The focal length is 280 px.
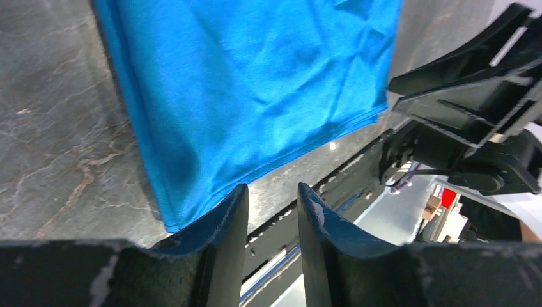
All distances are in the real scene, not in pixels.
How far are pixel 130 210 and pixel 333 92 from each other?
167 mm

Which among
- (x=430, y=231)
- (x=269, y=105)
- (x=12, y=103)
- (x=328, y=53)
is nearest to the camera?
(x=12, y=103)

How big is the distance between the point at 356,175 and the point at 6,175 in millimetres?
307

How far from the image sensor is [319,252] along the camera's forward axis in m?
0.075

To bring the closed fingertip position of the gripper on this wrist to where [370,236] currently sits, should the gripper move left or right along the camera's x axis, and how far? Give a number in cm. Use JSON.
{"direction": "right", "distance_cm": 3.0}

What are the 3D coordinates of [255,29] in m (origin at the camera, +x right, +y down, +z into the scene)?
(-0.011, -0.067, 0.146)

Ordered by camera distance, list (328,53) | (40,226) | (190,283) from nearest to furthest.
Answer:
(190,283) → (40,226) → (328,53)

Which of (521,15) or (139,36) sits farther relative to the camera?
(521,15)

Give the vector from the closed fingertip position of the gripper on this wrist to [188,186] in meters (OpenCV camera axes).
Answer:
(-0.045, -0.001, 0.001)

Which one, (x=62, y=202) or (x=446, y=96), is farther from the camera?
(x=446, y=96)

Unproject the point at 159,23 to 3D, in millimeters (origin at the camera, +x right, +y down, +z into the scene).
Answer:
(-47, -53, 112)

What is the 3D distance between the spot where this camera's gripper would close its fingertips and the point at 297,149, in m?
0.070

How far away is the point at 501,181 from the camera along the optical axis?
0.326 m

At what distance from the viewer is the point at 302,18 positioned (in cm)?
16.8

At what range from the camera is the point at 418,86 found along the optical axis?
272mm

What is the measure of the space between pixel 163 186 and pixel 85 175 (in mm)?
35

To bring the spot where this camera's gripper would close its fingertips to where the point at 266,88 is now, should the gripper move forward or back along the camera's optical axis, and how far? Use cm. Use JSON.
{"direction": "forward", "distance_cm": 1.9}

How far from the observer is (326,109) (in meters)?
0.222

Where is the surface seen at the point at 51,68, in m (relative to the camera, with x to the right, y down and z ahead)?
(-0.078, -0.030, 0.096)

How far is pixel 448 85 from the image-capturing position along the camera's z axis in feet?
0.769

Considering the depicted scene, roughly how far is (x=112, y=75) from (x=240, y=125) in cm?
7.2

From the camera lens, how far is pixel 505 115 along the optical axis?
222 millimetres

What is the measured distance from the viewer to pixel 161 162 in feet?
0.442

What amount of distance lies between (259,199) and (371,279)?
17.1cm

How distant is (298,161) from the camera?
23.0cm

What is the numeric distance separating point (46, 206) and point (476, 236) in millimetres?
1564

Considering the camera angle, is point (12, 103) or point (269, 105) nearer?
point (12, 103)
